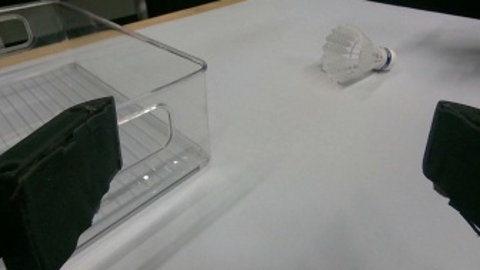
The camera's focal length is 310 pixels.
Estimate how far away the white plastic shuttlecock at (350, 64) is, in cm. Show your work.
Real span ≈ 5.3 cm
Edges: (340, 82), (367, 39)
Span in pixels = √((367 − 340)² + (82 − 39)²) = 51 px
Depth = focal length × real span ÷ span in pixels = 310 × 5.3 ÷ 51 = 32.2 cm
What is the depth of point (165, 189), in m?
0.203
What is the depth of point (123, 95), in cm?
30.9
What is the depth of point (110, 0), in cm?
165.9
